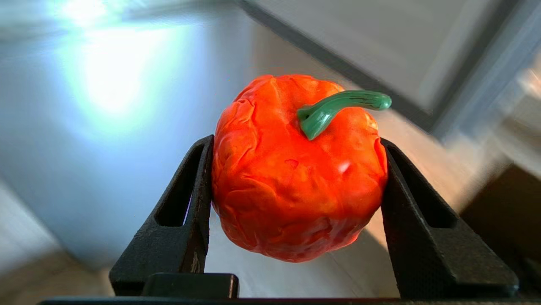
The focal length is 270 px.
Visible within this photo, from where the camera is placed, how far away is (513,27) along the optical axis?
0.774 ft

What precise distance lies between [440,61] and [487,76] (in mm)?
45

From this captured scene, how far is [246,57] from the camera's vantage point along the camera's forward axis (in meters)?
0.76

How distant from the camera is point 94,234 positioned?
0.81 m

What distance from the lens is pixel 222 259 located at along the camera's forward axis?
3.332ft

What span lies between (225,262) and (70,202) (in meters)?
0.54

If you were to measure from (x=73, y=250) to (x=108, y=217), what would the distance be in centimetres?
14.8

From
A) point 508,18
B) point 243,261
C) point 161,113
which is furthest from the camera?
point 243,261

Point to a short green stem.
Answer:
[334, 110]

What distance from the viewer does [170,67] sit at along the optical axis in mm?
640

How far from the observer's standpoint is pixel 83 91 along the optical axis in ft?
1.84

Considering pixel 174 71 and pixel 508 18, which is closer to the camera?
pixel 508 18

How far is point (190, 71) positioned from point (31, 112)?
0.33 metres

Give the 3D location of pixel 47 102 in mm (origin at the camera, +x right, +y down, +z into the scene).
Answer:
(-431, -95, 534)

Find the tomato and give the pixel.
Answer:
(296,169)

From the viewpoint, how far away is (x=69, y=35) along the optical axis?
19.40 inches

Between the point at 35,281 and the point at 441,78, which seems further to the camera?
the point at 35,281

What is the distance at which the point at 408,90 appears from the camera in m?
0.33

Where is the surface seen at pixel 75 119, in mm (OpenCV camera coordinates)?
(-412, -68, 584)
